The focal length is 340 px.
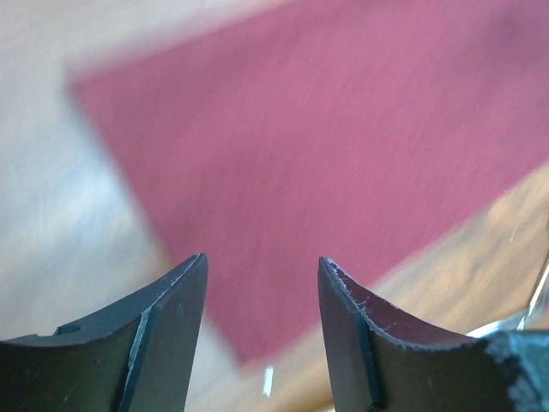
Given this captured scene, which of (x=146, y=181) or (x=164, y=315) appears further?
(x=146, y=181)

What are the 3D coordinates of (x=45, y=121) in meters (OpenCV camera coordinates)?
(-0.155, -0.057, 0.217)

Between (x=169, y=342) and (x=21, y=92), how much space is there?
8.32 inches

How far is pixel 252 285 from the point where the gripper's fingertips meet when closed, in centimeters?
11.9

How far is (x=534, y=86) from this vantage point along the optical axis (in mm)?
360

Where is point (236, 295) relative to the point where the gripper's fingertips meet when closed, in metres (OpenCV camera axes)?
(-0.026, 0.042, 0.109)

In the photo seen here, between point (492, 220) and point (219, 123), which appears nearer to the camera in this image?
point (219, 123)

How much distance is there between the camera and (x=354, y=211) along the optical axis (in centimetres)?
28.9

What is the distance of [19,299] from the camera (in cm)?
21.4

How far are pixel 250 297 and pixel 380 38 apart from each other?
0.251 m

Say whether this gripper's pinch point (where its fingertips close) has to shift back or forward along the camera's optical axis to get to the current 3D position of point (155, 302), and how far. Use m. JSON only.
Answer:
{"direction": "back", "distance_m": 0.057}

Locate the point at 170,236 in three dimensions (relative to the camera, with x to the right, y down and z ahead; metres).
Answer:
(-0.079, 0.020, 0.242)

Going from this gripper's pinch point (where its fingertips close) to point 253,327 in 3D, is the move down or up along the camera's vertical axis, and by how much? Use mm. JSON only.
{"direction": "down", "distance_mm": 69}

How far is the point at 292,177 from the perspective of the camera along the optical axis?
27.1cm

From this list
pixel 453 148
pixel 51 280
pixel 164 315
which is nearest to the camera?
pixel 164 315

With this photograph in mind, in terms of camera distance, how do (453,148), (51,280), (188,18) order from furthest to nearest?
(453,148)
(188,18)
(51,280)

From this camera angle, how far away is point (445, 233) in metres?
0.324

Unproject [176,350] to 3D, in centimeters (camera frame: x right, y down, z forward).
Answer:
(-3.2, 4.4, 10.3)

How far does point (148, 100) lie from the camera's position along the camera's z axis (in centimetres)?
23.6

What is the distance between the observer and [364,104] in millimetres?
291

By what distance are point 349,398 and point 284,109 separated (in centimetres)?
22.3

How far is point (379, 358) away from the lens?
0.205 ft

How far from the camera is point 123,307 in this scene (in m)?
0.087

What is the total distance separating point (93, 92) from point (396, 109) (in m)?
0.245

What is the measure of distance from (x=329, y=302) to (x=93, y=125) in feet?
0.667

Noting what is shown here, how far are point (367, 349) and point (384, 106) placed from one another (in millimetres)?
268
